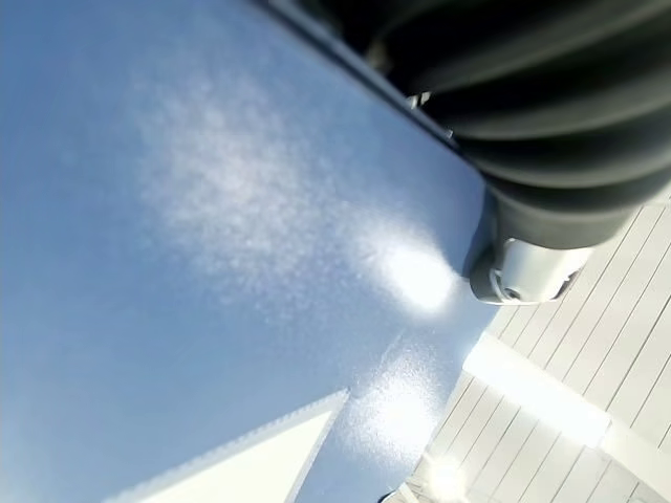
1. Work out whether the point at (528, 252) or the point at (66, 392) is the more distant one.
point at (528, 252)
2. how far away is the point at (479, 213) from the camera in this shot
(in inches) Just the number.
4.0
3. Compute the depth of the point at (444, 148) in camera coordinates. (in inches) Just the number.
3.1
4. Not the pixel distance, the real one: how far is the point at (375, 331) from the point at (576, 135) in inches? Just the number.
3.1
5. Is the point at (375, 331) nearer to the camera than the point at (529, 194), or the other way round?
point at (529, 194)
